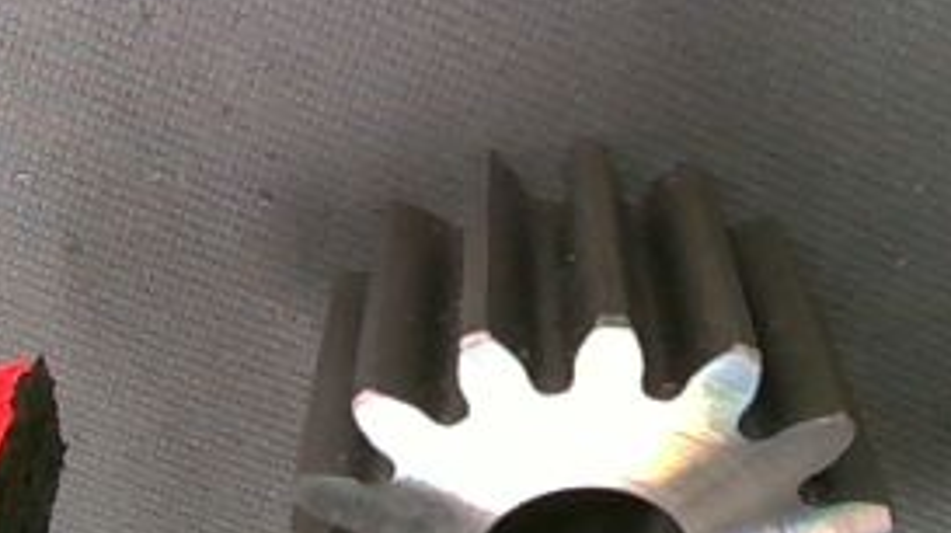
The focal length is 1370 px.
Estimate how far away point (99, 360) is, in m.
0.12
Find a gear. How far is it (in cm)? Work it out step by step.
Position in the image: (590, 454)
Endpoints: (307, 420), (888, 510)
Size in pixels = √((888 - 307)² + (510 - 420)²) = 588 px
Real size ≈ 4.0 cm
Distance from the camera = focal length · real size / size in pixels = 1370 · 4.0 / 588 = 9.3 cm
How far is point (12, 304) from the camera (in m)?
0.12
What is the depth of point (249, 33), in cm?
10.6
